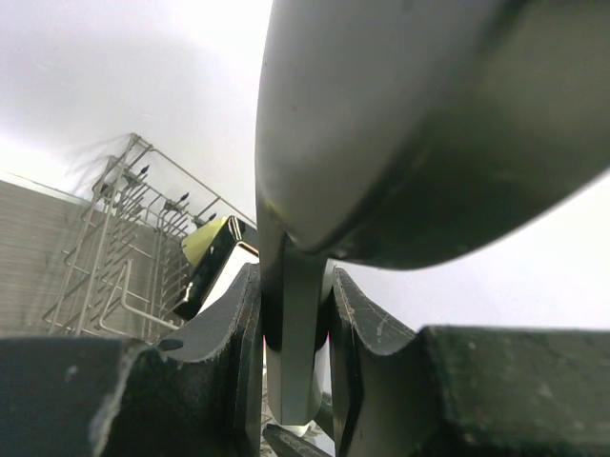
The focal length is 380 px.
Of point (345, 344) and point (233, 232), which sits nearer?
point (345, 344)

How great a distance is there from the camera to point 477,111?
0.052 m

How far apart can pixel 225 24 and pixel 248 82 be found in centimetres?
11.8

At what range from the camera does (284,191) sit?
8.8 centimetres

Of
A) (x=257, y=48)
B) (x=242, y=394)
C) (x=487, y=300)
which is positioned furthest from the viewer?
(x=487, y=300)

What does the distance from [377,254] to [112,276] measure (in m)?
0.689

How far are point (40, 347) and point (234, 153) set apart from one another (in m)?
0.834

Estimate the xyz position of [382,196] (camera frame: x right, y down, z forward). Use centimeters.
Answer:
(1.3, -0.6, 6.5)

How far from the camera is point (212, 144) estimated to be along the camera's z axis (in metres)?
0.790

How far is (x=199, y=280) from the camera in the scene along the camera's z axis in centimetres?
67.3

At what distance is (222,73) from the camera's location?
26.69 inches

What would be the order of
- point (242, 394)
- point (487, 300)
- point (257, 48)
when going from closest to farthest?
point (242, 394) < point (257, 48) < point (487, 300)

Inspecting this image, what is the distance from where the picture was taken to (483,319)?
0.778 metres

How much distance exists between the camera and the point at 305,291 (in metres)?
0.106

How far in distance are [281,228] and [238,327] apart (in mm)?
26

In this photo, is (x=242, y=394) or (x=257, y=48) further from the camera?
(x=257, y=48)

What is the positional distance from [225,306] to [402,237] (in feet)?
0.178

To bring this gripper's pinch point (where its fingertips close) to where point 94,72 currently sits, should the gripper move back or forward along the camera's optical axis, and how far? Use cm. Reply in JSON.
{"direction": "forward", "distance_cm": 44.2}

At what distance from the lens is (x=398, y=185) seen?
6.2 cm

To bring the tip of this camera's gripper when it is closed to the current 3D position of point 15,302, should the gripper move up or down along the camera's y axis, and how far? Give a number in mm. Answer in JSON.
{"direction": "down", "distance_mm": 81}

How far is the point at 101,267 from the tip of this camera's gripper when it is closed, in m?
0.625

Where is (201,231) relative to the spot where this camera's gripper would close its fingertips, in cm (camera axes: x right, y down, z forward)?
(-22.2, -1.5, 65.8)

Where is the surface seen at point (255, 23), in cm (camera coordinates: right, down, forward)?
(-8.4, -35.0, 62.6)

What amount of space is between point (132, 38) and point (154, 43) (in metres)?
0.034

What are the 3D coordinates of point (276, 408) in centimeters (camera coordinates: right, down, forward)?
(-1.2, 7.1, 14.9)

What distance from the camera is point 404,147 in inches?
2.30

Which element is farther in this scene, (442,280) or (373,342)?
(442,280)
